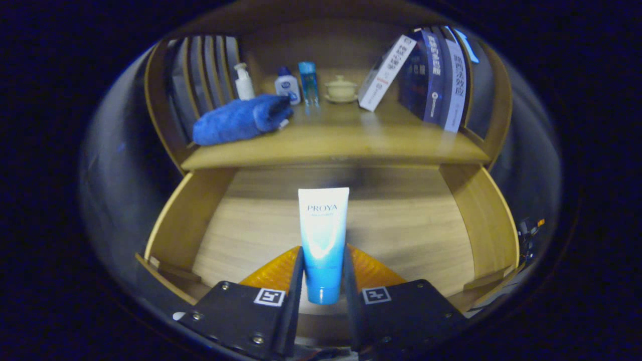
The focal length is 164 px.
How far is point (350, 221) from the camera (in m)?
0.259
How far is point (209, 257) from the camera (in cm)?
20.6
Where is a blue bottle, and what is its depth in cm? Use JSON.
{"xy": [308, 81], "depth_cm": 31.6}
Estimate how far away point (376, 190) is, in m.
0.304
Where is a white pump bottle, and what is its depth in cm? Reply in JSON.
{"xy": [244, 81], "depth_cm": 29.0}
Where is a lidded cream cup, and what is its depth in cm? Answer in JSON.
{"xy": [341, 89], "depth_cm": 32.3}
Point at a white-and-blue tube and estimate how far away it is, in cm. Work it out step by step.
Pixel: (323, 235)
Endpoints: (301, 245), (345, 245)
Span in the image = 345 - 301 = 44 px
True span: about 3.6 cm
Distance from the camera = focal length * true span / span in the image = 164 * 3.6 / 44 = 13.4 cm
